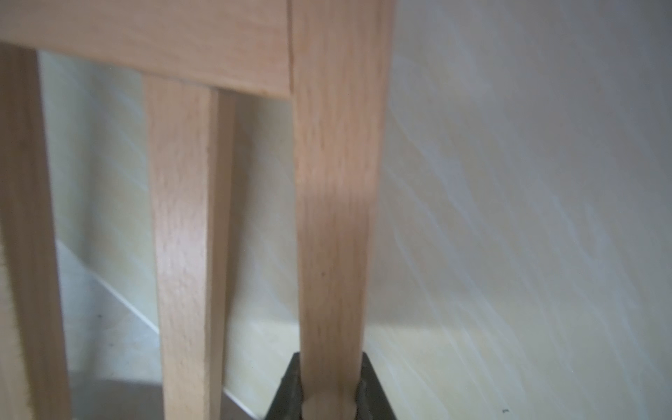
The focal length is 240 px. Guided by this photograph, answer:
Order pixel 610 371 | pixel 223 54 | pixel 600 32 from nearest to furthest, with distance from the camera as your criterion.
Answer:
1. pixel 223 54
2. pixel 600 32
3. pixel 610 371

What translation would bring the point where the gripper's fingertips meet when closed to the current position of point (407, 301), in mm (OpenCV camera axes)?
(35, -16, 16)

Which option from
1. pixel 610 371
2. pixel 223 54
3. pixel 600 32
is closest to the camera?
pixel 223 54

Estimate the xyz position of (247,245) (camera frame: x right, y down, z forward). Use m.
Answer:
(-0.036, 0.009, 0.101)

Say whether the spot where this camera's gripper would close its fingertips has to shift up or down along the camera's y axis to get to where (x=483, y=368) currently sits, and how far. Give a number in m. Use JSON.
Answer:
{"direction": "down", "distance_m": 0.021}

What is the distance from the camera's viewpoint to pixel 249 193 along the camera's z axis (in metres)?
0.09

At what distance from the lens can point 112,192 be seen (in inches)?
3.61

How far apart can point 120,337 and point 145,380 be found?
27 millimetres

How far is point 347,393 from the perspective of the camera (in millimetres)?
72

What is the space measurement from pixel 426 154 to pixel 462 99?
22 millimetres

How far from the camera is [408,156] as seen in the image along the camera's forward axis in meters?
0.09

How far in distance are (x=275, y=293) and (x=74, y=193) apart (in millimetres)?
87

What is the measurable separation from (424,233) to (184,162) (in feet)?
0.30

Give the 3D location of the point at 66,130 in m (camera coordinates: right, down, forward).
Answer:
(-0.097, -0.031, 0.085)

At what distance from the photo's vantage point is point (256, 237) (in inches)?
3.93

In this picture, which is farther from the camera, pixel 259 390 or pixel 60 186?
pixel 259 390

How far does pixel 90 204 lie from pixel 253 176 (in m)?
0.07

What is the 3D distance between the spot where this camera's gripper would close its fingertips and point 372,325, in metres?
0.03

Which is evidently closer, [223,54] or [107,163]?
[223,54]

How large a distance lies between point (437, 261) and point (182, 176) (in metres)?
0.10

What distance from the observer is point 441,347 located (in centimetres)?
11.9

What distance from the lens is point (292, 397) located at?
0.07 m

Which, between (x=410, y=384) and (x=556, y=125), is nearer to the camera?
(x=556, y=125)

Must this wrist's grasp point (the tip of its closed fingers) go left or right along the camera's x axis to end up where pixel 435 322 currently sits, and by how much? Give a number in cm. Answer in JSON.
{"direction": "right", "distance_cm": 5.0}

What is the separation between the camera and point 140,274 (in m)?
0.10

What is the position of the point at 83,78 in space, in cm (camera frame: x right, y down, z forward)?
(-8.6, -4.6, 8.1)

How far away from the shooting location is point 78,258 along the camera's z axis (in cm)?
10.1
